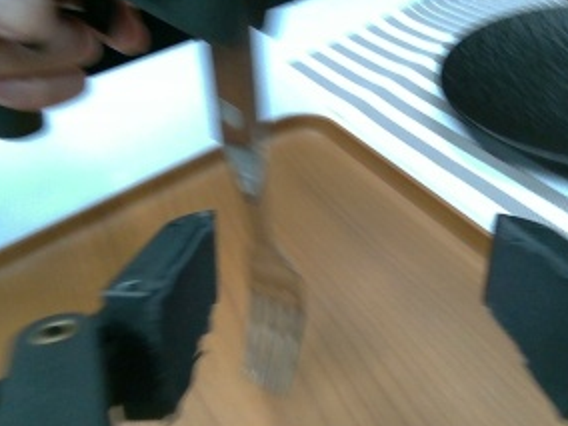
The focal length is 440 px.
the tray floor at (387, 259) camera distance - 22 cm
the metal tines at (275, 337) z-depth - 20 cm
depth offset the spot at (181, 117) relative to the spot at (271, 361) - 17 cm
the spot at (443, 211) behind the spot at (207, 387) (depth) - 4 cm
